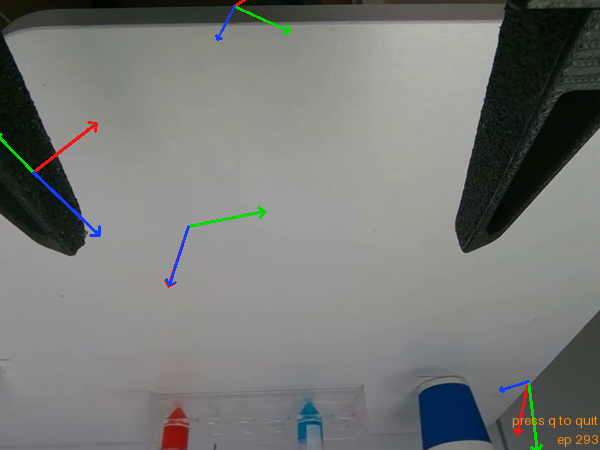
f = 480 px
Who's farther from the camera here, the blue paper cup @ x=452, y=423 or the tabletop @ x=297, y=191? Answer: The blue paper cup.
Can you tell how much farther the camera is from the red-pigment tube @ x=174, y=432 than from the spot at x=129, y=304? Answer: 0.118 metres.
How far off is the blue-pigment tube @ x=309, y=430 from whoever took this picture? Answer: 0.516 metres.
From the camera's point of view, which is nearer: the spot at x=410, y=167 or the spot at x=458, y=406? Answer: The spot at x=410, y=167.
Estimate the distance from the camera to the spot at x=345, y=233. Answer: 0.327 metres.
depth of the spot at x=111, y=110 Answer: 0.247 metres.
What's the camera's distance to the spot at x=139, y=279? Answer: 0.354 metres.
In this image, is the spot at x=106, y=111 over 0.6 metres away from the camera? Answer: No.
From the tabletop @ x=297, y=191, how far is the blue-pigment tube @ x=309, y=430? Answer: 0.330 metres.
